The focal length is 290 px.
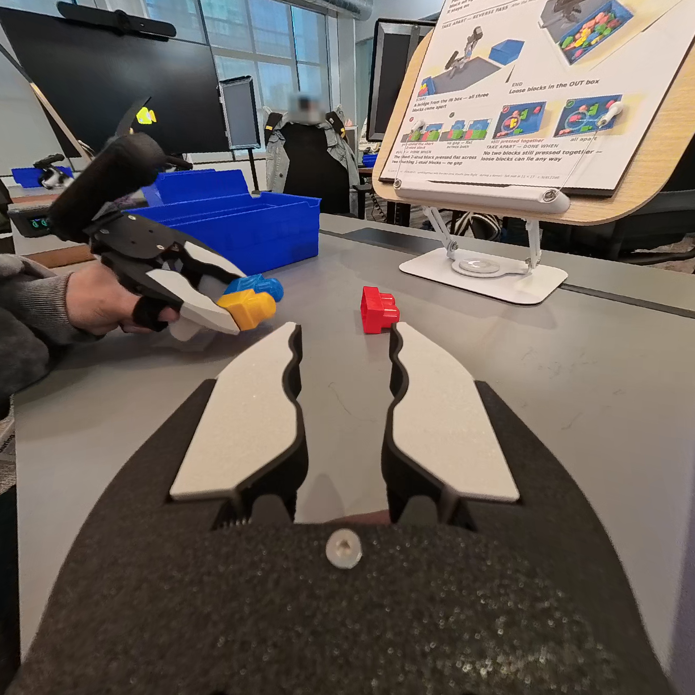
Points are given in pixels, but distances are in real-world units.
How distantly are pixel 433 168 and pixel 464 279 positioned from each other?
16.1 cm

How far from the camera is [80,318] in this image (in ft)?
0.94

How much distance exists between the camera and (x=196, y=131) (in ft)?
11.18

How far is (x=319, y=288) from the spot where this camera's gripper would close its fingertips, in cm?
32.3

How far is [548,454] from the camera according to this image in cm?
7.0

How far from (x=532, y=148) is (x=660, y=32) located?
4.53 inches

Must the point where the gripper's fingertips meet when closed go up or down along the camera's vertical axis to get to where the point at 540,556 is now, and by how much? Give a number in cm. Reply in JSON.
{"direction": "down", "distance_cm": 4.7}

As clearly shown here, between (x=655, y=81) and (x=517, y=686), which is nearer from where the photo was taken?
(x=517, y=686)

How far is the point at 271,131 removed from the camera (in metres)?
1.64

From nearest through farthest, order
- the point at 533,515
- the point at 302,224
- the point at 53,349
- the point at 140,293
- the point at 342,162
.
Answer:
the point at 533,515 → the point at 140,293 → the point at 53,349 → the point at 302,224 → the point at 342,162

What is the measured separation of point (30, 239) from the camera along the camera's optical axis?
0.69 meters

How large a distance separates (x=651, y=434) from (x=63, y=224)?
49.5 cm

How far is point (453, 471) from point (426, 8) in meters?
6.49

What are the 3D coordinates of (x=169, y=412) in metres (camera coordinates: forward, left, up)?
(0.247, 0.150, -0.055)

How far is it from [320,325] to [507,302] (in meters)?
0.25

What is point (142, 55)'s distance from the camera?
2.86 meters

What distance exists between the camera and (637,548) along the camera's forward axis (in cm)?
15.4

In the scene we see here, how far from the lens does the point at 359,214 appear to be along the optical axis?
5.685ft

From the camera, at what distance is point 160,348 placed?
32.7 centimetres

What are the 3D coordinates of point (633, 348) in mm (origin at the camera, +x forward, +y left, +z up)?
(296, -291, -1)

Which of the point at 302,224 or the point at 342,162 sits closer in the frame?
the point at 302,224

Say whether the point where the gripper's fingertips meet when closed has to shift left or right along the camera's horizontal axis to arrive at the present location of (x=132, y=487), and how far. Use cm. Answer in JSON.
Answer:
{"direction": "left", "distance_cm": 4.5}

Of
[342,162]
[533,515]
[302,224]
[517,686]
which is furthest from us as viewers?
[342,162]

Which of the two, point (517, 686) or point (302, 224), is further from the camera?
point (302, 224)

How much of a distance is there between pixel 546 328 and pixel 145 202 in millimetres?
938

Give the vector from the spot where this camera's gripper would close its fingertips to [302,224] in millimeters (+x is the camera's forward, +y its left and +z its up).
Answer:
(380, 80, 210)

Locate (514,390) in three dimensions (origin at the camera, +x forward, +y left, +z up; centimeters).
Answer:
(25.4, -14.5, -3.8)
